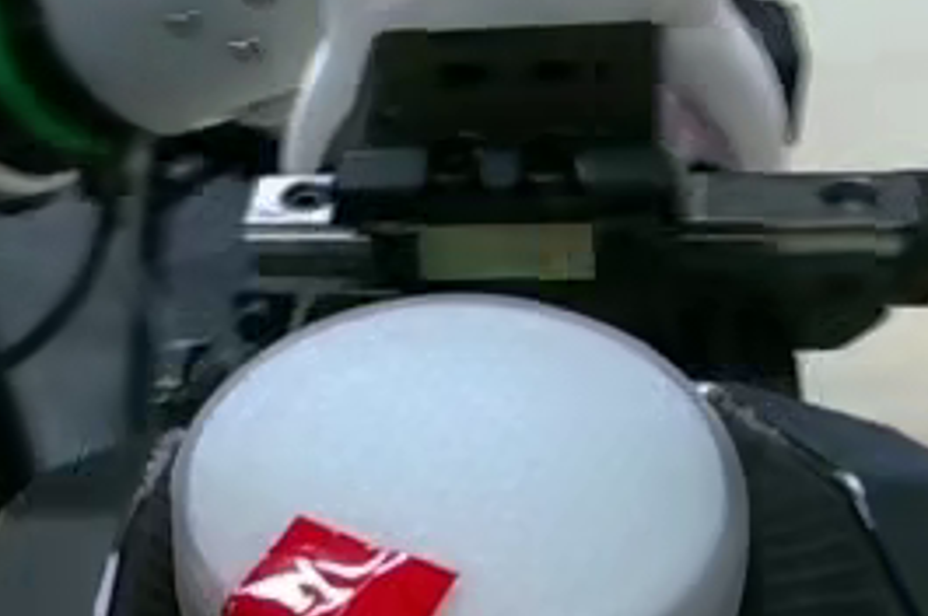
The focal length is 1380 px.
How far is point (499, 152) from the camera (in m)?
0.151
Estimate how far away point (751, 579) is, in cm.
8.6
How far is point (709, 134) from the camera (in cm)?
17.8
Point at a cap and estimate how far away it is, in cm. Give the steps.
Position in the image: (460, 512)
Edge pixels: (180, 600), (737, 600)
Size in the image = 737 - 180 = 557 px
Actual size: about 3.3 cm
Distance from the camera = focal length * actual size / size in the image = 1380 * 3.3 / 557 = 8.2 cm
